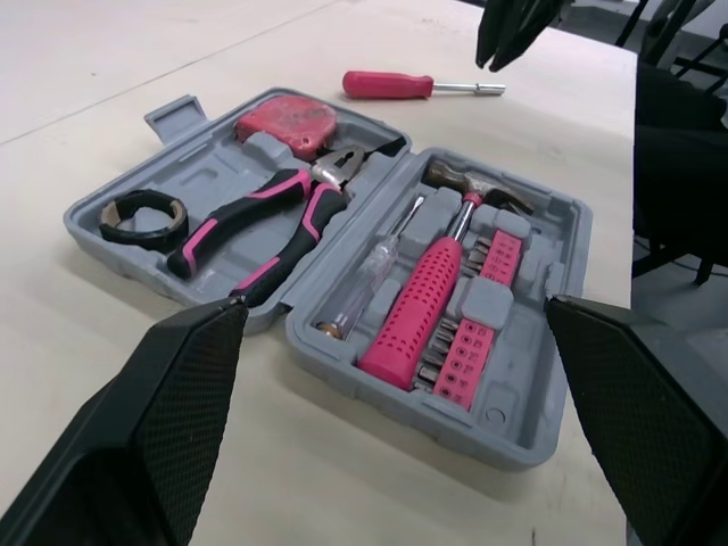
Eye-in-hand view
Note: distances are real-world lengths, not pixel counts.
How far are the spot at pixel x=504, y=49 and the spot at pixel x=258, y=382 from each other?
221 mm
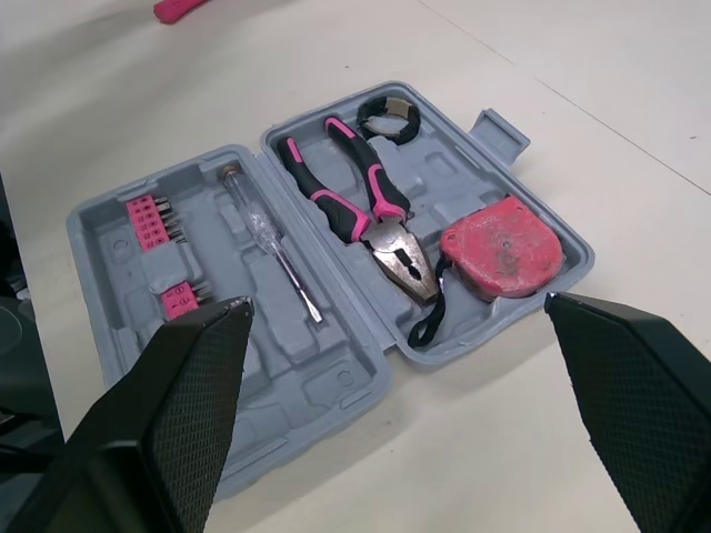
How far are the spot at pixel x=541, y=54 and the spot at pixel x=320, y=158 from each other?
234 mm
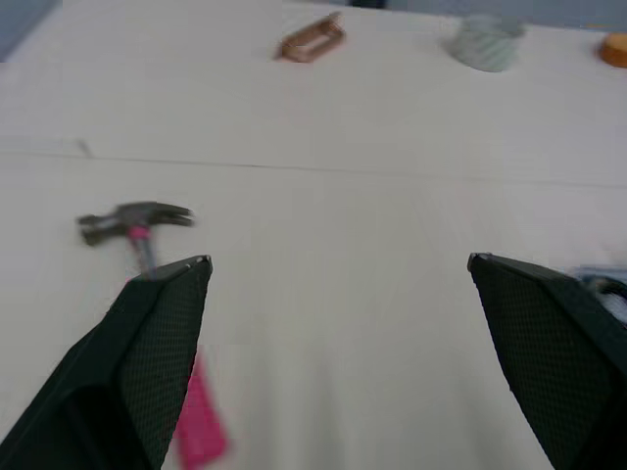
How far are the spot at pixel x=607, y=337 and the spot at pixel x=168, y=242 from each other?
266 mm
